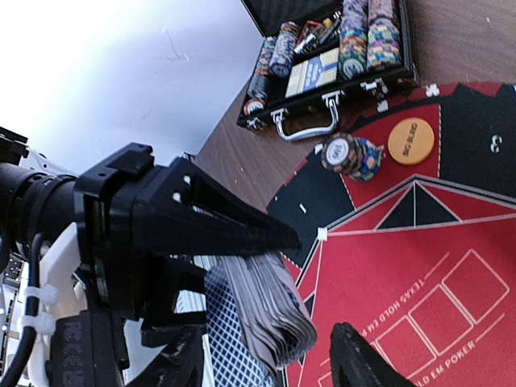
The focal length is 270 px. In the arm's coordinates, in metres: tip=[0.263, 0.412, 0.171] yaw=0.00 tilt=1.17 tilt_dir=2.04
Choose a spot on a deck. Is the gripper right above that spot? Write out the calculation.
Deck: pixel (270, 306)
Going straight down, the gripper lands at: (266, 338)
Error right in the picture ≈ 0.001 m
Error up in the picture ≈ 0.012 m
Picture right, in the arm's axes = (cos(yaw), sin(yaw)) = (cos(0.00), sin(0.00)) = (1.000, 0.000)
Picture up, in the arm's axes = (-sin(yaw), cos(yaw)) = (0.000, 1.000)
Move = error right × picture right + error up × picture up = 0.001 × (1.000, 0.000) + 0.012 × (0.000, 1.000) = (0.001, 0.012) m
Target = tip + move = (0.263, 0.412) + (0.001, 0.012) = (0.264, 0.424) m
Distance to move = √(0.001² + 0.012²) = 0.012 m
Lined up (within 0.02 m)? 0.012 < 0.02, so yes
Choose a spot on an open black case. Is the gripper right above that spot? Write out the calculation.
Open black case: pixel (330, 65)
Going straight down, the gripper lands at: (266, 338)
Error right in the picture ≈ 0.000 m
Error up in the picture ≈ 0.308 m
Picture right, in the arm's axes = (cos(yaw), sin(yaw)) = (cos(0.00), sin(0.00)) = (1.000, 0.000)
Picture up, in the arm's axes = (-sin(yaw), cos(yaw)) = (0.000, 1.000)
Move = error right × picture right + error up × picture up = 0.000 × (1.000, 0.000) + 0.308 × (0.000, 1.000) = (0.000, 0.308) m
Target = tip + move = (0.263, 0.412) + (0.000, 0.308) = (0.263, 0.720) m
Distance to move = √(0.000² + 0.308²) = 0.308 m
Lined up (within 0.02 m)? 0.308 ≥ 0.02, so no
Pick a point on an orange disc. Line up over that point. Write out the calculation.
Orange disc: pixel (410, 141)
Going straight down, the gripper lands at: (266, 338)
Error right in the picture ≈ 0.047 m
Error up in the picture ≈ 0.157 m
Picture right, in the arm's axes = (cos(yaw), sin(yaw)) = (cos(0.00), sin(0.00)) = (1.000, 0.000)
Picture up, in the arm's axes = (-sin(yaw), cos(yaw)) = (0.000, 1.000)
Move = error right × picture right + error up × picture up = 0.047 × (1.000, 0.000) + 0.157 × (0.000, 1.000) = (0.047, 0.157) m
Target = tip + move = (0.263, 0.412) + (0.047, 0.157) = (0.310, 0.569) m
Distance to move = √(0.047² + 0.157²) = 0.164 m
Lined up before the move (within 0.02 m)? 0.164 ≥ 0.02, so no
